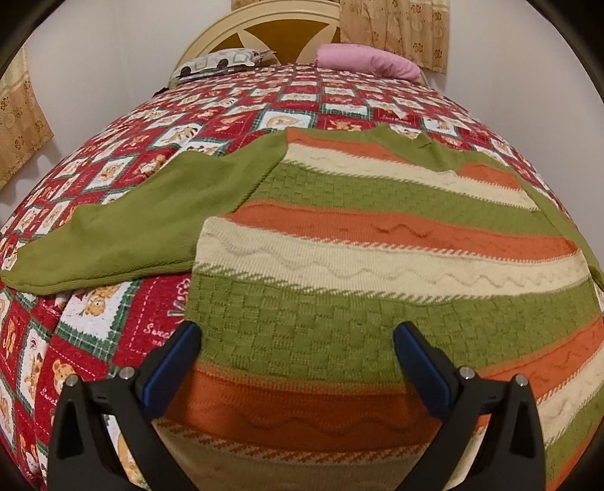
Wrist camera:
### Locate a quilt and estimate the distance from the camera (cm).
<113, 321>, 10.6cm

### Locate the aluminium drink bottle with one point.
no aluminium drink bottle in this image

